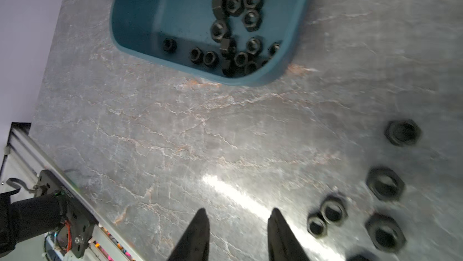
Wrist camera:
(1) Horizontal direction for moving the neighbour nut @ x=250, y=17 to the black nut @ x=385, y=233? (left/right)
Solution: Right.
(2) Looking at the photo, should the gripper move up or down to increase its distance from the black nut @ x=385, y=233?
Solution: Up.
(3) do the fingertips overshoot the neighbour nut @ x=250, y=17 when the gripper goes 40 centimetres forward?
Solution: Yes.
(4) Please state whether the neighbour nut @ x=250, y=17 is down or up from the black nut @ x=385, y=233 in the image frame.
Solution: Up.
